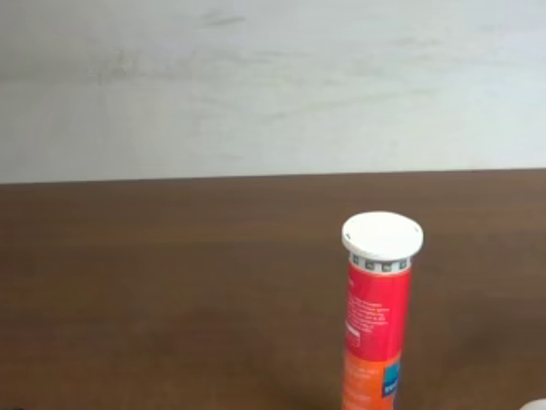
How far is the spot at <405, 266> from me, looking through this camera in millimeters? Answer: 225
Which lies at the greater depth: the spot at <518, 198> or the spot at <390, 327>? Answer: spot at <518, 198>
What depth does the camera see the spot at <239, 143> at in millimeters? Answer: 630
How far does the spot at <419, 87> lie from the point of view of this shot in millimeters? Answer: 602
